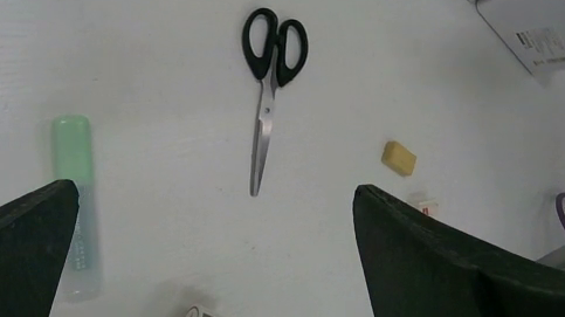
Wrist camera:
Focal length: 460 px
Question: I need to center on the pale-green marker at (71, 150). Shift left or right?
Answer: left

Question: Along the approach direction, how far must the gripper still advance to reach the black-handled scissors at (269, 85)?
Answer: 19.6 cm

Question: How far is the small beige eraser at (399, 158) displaced sideways from the gripper fingers?
Answer: right by 17.0 cm

Question: Identify whether the black-handled scissors at (269, 85) is left or right of the gripper in the image.
Answer: right

